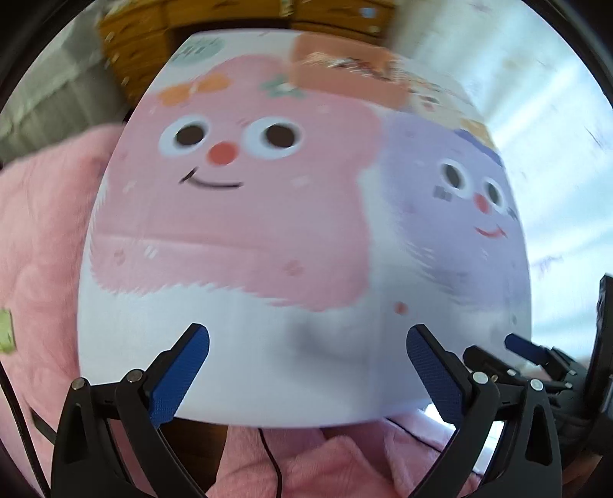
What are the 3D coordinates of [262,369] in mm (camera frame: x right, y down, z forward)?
(-39, 101, 197)

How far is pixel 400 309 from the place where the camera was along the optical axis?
22.8cm

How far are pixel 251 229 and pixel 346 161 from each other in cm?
13.6

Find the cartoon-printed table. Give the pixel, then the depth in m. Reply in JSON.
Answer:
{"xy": [268, 345], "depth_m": 0.203}

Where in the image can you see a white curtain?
(536, 115)

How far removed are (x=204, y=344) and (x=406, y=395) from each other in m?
0.222

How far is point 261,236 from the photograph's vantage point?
0.222 metres

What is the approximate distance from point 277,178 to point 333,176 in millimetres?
61

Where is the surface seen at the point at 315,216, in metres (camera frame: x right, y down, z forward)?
(0.011, -0.044, 0.234)

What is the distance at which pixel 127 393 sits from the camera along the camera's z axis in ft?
0.173

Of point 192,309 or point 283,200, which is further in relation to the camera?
point 283,200

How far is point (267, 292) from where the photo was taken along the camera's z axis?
21.3cm

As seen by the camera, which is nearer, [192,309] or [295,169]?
[192,309]

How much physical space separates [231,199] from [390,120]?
253mm

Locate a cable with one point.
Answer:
(277, 472)

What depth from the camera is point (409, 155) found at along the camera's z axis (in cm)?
27.5

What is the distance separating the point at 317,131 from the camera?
26.0 cm

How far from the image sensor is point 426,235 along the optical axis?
251 millimetres

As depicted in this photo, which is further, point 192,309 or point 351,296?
point 351,296

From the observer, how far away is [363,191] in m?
0.249

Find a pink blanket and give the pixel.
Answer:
(38, 230)
